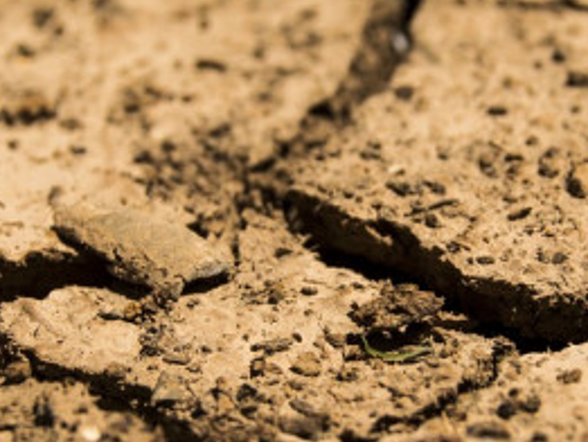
Q1. Estimate the distance from the camera to the small rock shard at <143, 246>. Round it.
A1. 9 inches, roughly.

Q2. Give the depth of the point at <350, 242> relative to the camera. Round it.
A2. 9 inches, roughly.

Q3. quick q: the point at <113, 359> under 21 inches from the cam?
A3. Yes

Q4. Estimate the real-world distance between the point at <113, 359> and the small rock shard at <143, 246>. Round it.
A4. They're about 1 inch apart.

Q5. Length of the straight line joining the point at <350, 242> and the point at <503, 224>? Round it.
A5. 1 inch or so.

Q6. From where this photo was taken, how far away is the point at <84, 292>? Round it.
A6. I'd say 9 inches.

Q7. Determine whether the point at <503, 224> is located at a distance greater than 14 inches from the camera.
A7. No

